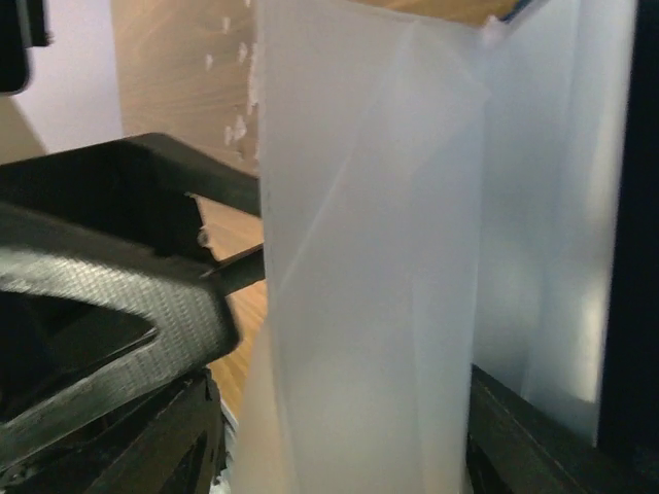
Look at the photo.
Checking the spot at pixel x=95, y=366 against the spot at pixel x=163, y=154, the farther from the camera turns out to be the spot at pixel x=163, y=154.
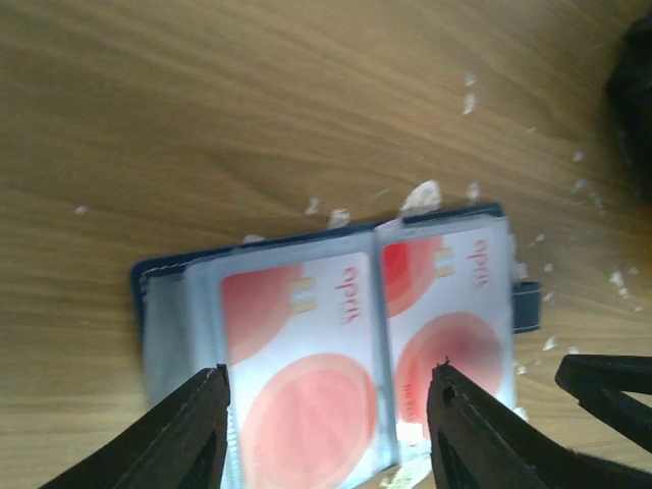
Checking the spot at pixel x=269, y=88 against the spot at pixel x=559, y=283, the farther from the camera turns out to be the spot at pixel x=559, y=283.
